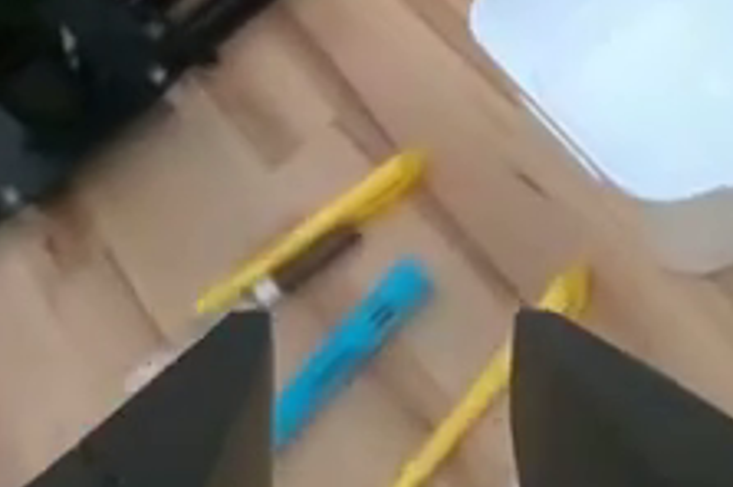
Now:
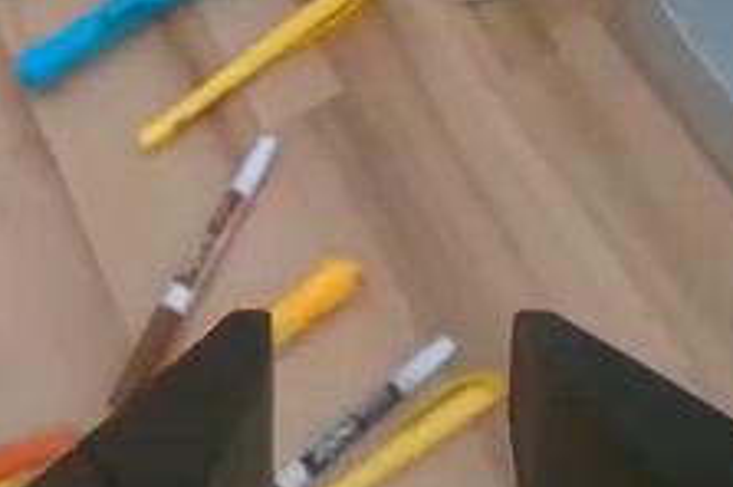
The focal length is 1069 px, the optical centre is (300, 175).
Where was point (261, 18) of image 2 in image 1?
[478, 342]
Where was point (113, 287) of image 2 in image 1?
out of view
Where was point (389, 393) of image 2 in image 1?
out of view
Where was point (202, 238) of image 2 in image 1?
out of view
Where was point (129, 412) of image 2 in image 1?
on the gripper
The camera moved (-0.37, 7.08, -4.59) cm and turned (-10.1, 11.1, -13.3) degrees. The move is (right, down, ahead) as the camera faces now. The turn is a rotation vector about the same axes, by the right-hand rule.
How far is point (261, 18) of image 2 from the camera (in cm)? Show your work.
Same point in image 1: (478, 342)
Lens distortion: small
Corrected for the turn = (478, 342) rotated by (10.1, -11.1, 13.3) degrees = (249, 164)
Disparity in y = 164 - 18 = 146 px
Pixels from centre = 164 - 175 = -11 px
Depth = (focal length × move down - pixels from centre × move ahead) / disparity = (1069 × 7.08 - (-11) × (-4.59)) / 146 = (7568.52 - 50.49) / 146 = 7518.03 / 146 = 51.5 cm
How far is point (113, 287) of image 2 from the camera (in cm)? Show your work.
Same point in image 1: out of view, so can't triangulate
Estimated depth ≈ 46.9 cm
